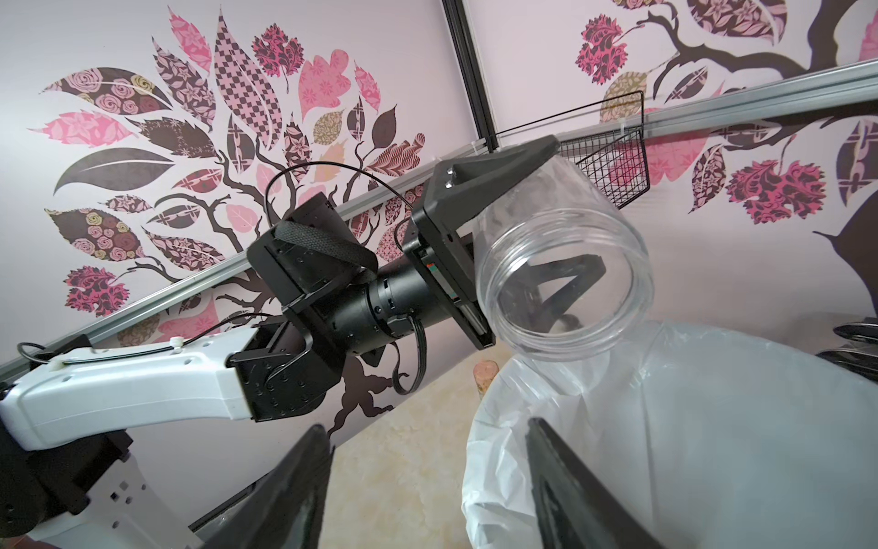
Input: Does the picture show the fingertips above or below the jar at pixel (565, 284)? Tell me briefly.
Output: In the picture, the fingertips are below the jar at pixel (565, 284).
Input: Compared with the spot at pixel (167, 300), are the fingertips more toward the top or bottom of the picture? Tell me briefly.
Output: The fingertips are nearer the bottom of the picture than the spot at pixel (167, 300).
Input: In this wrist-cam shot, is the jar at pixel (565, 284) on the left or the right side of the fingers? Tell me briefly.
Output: Should be right.
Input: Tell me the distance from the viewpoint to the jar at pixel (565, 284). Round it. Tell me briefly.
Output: 17 cm.
